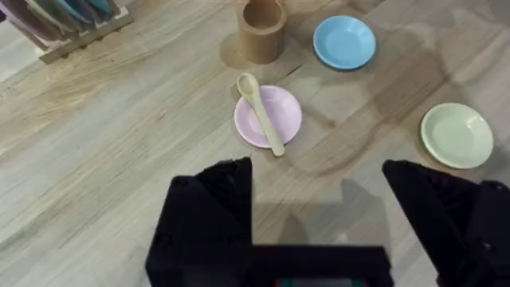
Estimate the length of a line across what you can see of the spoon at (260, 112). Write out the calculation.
Actual size ≈ 11.1 cm
Edge pixels: (242, 74), (282, 155)
Size in the image = sqrt((282 - 242)^2 + (155 - 74)^2) = 90 px
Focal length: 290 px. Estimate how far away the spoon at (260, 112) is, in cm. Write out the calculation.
Depth = focal length * actual size / size in the image = 290 * 11.1 / 90 = 35.8 cm
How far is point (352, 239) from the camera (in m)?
0.308
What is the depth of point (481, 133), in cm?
33.3
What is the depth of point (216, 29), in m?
0.392
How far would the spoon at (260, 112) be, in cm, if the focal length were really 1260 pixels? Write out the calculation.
Depth = focal length * actual size / size in the image = 1260 * 11.1 / 90 = 155.4 cm
